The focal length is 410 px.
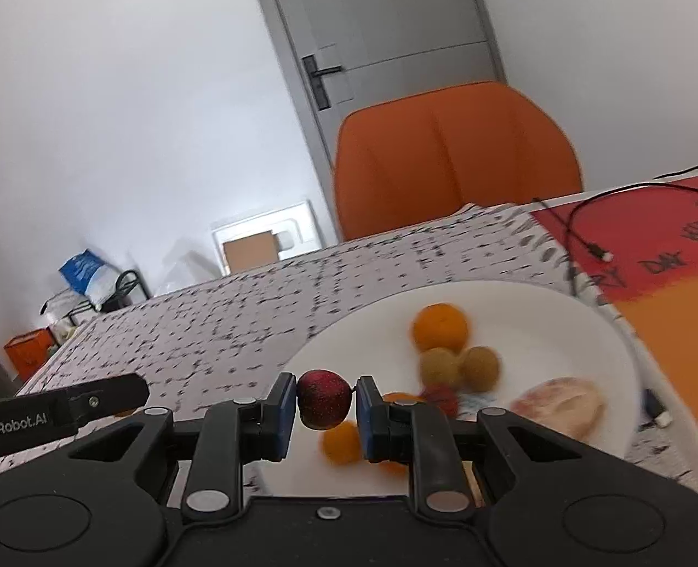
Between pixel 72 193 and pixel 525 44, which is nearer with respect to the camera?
pixel 525 44

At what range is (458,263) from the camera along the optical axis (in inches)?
15.36

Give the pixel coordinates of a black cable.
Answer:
(598, 249)

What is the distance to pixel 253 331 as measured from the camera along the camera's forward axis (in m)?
0.385

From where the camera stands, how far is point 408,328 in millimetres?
282

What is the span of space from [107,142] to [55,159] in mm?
355

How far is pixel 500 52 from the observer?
1.419 meters

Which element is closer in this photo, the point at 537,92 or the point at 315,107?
the point at 537,92

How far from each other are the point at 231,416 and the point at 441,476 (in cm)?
4.8

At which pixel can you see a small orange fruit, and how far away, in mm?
(341,443), 206 mm

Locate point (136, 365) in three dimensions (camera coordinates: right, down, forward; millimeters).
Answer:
(-227, 88, 391)

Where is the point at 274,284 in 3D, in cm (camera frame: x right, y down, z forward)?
(-8.9, 0.1, 48.2)

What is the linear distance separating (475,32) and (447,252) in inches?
58.26

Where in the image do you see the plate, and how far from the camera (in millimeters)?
(564, 319), 224 millimeters

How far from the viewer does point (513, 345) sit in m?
0.244

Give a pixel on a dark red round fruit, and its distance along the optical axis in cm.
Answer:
[324,398], 12.4 cm

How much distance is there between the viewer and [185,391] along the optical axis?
31.9 cm

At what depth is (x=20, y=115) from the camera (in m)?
1.484

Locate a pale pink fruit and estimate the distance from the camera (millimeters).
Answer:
(561,405), 176 millimeters

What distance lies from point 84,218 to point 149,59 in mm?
872

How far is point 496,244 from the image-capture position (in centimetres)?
39.7

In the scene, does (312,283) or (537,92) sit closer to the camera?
(312,283)
